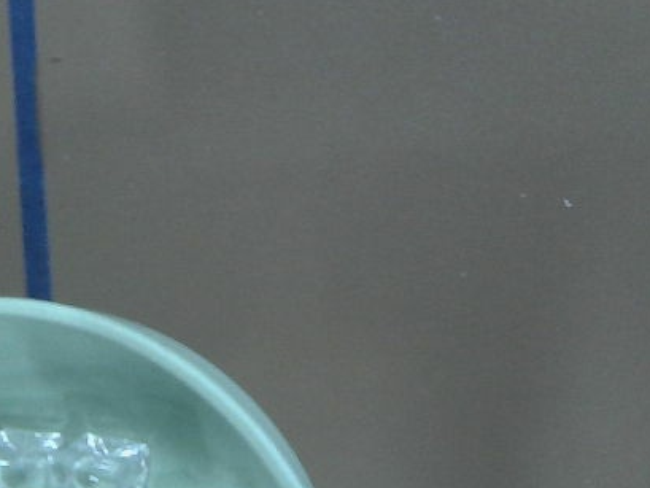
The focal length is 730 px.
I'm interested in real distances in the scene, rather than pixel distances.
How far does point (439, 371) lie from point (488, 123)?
84 millimetres

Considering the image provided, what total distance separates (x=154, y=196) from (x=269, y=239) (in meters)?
0.043

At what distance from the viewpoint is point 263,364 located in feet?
0.835

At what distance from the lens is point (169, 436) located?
7.93 inches

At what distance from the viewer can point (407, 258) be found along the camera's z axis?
9.78 inches

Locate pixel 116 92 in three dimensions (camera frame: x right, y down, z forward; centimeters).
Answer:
(-7.3, -5.3, 25.2)

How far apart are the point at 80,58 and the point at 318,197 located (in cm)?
9.8

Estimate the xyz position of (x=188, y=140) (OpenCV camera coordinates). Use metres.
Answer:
(-0.047, -0.036, 0.252)

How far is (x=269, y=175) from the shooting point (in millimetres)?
250

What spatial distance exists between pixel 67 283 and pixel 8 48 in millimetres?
87

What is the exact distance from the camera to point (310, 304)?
0.827 feet

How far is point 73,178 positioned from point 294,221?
81 mm

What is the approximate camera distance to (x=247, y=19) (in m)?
0.247

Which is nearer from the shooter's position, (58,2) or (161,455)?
(161,455)

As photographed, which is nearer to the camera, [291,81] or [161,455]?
[161,455]

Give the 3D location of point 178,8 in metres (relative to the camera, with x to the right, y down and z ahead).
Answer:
(-0.050, -0.081, 0.248)

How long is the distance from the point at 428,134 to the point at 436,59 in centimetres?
2.5

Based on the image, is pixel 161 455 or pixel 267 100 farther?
pixel 267 100

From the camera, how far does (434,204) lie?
246 mm

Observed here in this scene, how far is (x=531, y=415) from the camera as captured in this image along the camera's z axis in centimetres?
24.9

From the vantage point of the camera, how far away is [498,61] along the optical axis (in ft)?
0.792
